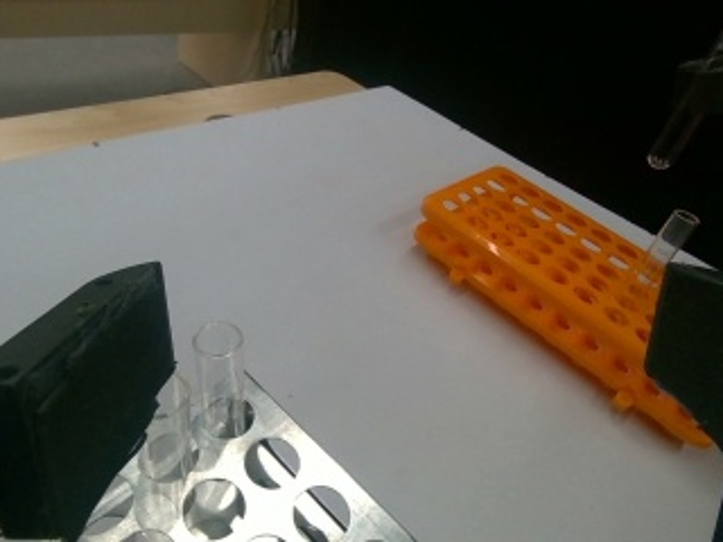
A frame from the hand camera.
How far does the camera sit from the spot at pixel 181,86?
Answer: roughly 199.7 centimeters
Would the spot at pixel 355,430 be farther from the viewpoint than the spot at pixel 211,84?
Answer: no
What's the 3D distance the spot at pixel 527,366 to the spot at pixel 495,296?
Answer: roughly 5.3 centimeters
